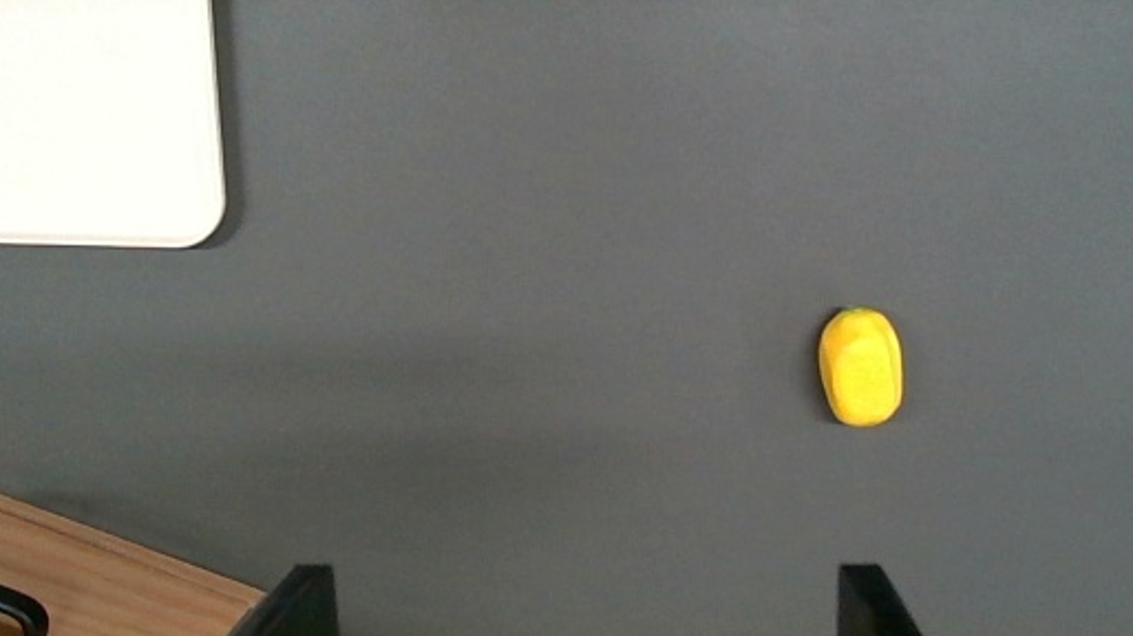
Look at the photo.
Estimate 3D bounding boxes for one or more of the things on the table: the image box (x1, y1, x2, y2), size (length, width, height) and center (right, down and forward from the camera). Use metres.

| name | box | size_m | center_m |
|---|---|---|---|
| yellow computer mouse | [819, 309, 903, 426] | [0.072, 0.049, 0.042] | [0.190, 0.029, 0.549] |

